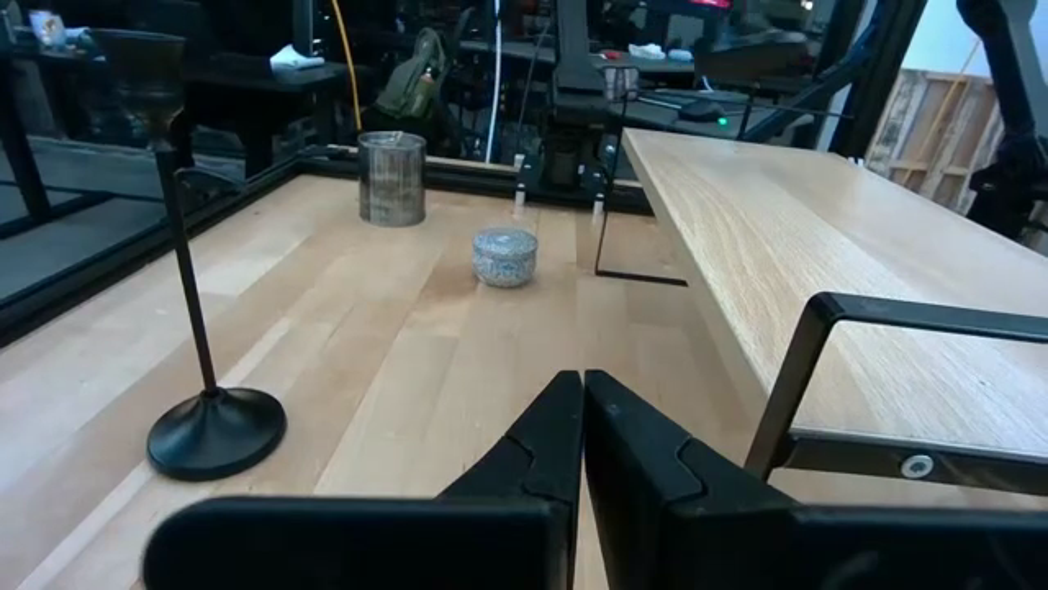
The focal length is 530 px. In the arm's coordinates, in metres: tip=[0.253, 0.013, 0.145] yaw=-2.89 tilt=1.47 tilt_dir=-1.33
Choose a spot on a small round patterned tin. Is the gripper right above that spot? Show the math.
Small round patterned tin: pixel (503, 245)
Where the gripper would land: below the image
Offset right in the image ~ -0.024 m
Offset up in the image ~ 0.378 m
Image right, in the arm's axes = (cos(yaw), sin(yaw)) = (cos(-2.89), sin(-2.89)) = (-0.969, -0.249)
Image up, in the arm's axes = (-sin(yaw), cos(yaw)) = (0.249, -0.969)
Move = offset right * image right + offset up * image up = -0.024 * (-0.969, -0.249) + 0.378 * (0.249, -0.969) = (0.117, -0.360) m
Goal = tip + move = (0.253, 0.013) + (0.117, -0.360) = (0.370, -0.347) m
Length of the move = sqrt(0.117**2 + (-0.360)**2) = 0.379 m
Lined up (within 0.02 m)? 0.379 >= 0.02, so no
